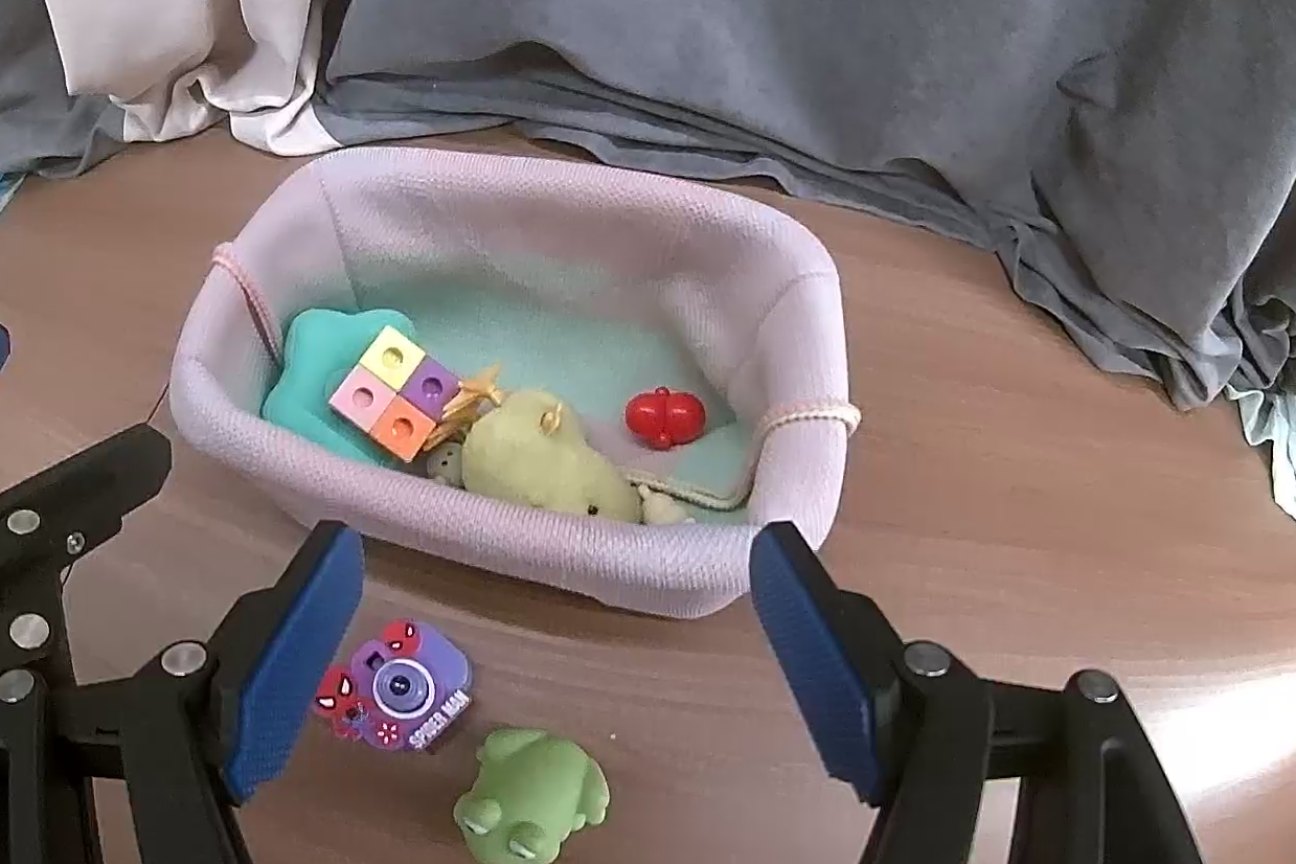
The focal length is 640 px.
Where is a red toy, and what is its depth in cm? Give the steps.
Position in the image: (665, 418)
Edge pixels: (627, 428), (705, 408)
Size in pixels = √((705 − 627)² + (428 − 408)²) = 81 px
Physical size ≈ 3.3 cm
Distance = focal length × physical size ÷ size in pixels = 640 × 3.3 ÷ 81 = 26.1 cm
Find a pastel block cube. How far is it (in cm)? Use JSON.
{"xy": [380, 396], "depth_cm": 23.8}
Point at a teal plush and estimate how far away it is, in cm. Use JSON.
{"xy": [309, 373], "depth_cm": 24.2}
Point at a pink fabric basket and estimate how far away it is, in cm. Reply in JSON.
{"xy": [524, 521], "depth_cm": 16.7}
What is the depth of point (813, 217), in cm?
40.0
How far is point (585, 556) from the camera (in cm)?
16.1
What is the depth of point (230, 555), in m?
0.26
